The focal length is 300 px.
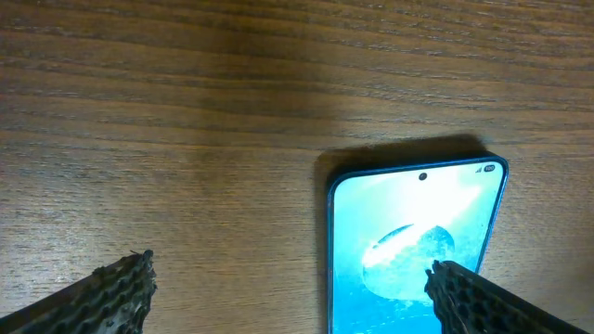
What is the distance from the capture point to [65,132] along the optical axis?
9.8cm

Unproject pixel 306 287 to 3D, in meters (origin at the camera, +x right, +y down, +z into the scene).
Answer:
(0.004, 0.058, 0.145)

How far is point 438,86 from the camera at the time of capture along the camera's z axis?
0.113m

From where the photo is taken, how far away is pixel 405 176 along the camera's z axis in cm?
11.6

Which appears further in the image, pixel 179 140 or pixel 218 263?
pixel 218 263

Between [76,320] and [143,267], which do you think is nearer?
[76,320]

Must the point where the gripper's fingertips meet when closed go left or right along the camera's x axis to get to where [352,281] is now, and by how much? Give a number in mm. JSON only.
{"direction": "right", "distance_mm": 26}

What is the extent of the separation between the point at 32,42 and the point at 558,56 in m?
0.181

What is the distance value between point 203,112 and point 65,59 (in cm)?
4.2

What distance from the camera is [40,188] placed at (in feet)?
0.343

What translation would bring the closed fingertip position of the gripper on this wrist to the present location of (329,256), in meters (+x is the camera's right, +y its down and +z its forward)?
(0.014, 0.005, 0.034)

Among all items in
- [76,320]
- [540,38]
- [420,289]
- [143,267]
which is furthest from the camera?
[420,289]

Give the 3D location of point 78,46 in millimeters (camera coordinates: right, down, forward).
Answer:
(-65, -36, 89)

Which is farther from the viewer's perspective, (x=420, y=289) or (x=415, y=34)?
(x=420, y=289)

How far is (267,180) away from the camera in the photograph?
11.8 cm

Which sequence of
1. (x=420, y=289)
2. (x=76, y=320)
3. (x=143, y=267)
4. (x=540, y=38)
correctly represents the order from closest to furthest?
1. (x=76, y=320)
2. (x=143, y=267)
3. (x=540, y=38)
4. (x=420, y=289)

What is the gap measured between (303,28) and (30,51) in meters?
0.081

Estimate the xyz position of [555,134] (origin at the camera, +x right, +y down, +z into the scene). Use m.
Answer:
(0.114, -0.015, 0.131)

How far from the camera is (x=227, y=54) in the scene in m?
0.096

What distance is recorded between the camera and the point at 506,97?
0.120 meters

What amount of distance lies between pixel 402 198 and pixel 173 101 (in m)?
0.092

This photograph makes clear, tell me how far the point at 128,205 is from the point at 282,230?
0.199 feet

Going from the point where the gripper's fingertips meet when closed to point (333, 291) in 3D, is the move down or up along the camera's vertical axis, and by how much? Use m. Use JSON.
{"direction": "down", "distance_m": 0.023}

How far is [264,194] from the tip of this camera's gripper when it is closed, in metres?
0.036

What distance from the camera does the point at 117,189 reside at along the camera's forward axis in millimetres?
109

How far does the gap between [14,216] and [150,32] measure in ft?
0.275

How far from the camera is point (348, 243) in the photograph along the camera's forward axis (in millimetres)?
127
